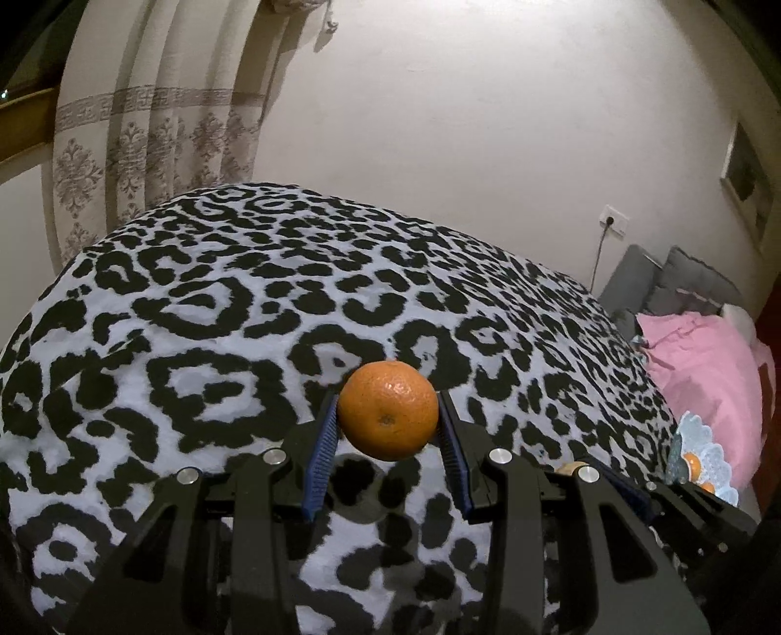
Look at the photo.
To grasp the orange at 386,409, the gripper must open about 37 millimeters.
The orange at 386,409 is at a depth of 100 millimeters.
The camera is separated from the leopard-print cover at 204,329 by 181 millimeters.
